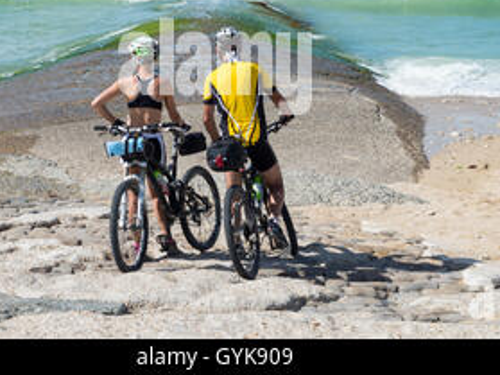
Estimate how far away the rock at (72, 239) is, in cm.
810.2
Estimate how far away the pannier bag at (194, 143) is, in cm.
686.3
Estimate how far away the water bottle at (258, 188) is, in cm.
697.3
